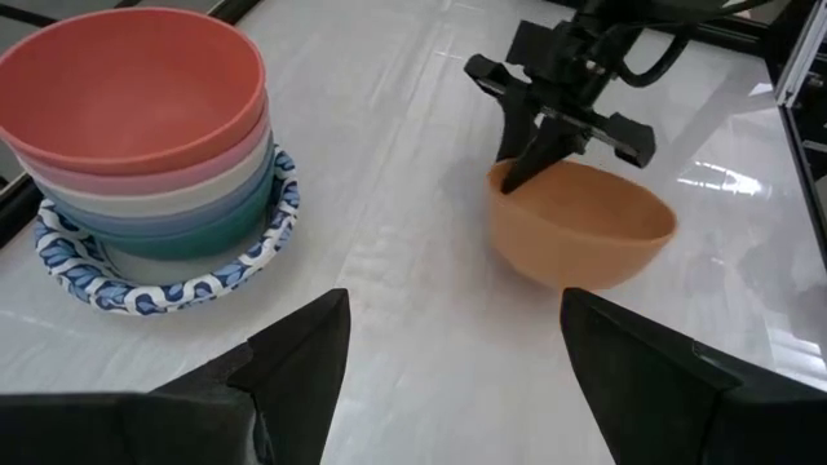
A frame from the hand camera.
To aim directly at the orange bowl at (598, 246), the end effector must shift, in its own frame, down.
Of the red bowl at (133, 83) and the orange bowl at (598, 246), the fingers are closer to the orange bowl.
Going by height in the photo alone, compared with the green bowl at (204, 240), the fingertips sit lower.
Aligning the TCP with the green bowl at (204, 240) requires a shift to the left.
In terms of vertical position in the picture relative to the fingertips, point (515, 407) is further down.
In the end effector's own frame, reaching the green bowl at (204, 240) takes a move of 163 mm left, 49 mm down and 184 mm forward.
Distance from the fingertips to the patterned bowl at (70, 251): 320 mm.
